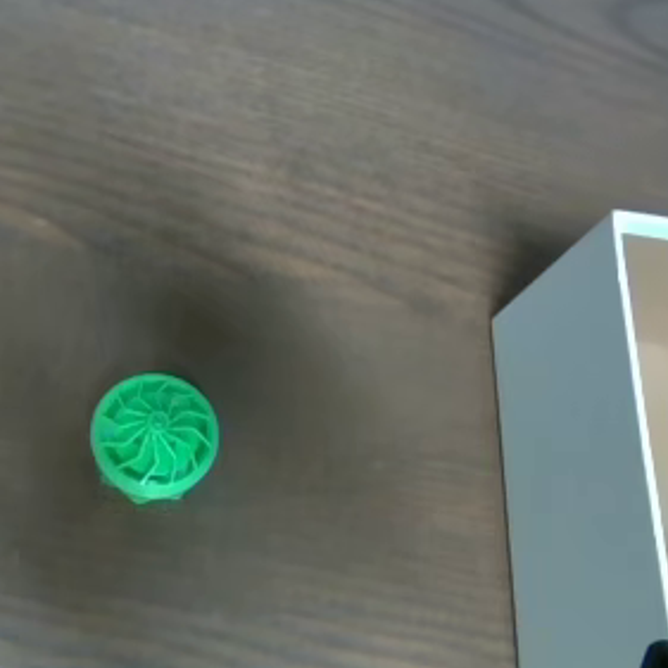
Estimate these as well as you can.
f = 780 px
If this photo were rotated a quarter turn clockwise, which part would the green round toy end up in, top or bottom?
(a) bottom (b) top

b

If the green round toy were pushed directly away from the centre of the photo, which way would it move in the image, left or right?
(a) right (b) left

b

